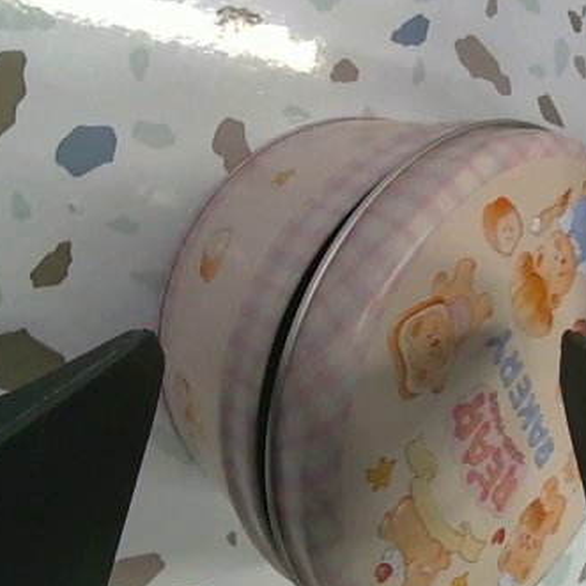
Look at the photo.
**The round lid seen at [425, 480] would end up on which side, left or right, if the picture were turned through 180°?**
Left.

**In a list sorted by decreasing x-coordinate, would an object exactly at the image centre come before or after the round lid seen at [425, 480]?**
After.

